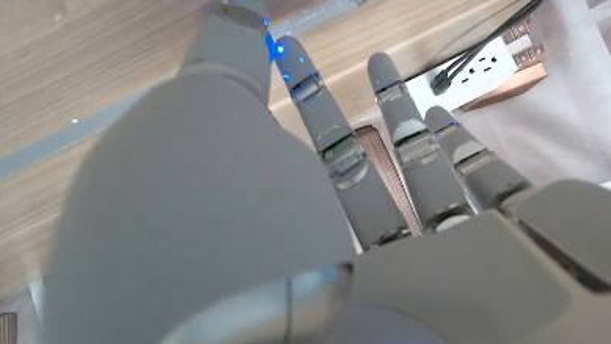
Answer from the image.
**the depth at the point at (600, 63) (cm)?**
Approximately 38.2 centimeters

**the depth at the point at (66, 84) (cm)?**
Approximately 17.6 centimeters

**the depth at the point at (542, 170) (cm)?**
Approximately 41.1 centimeters

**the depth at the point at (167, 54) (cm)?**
Approximately 18.4 centimeters

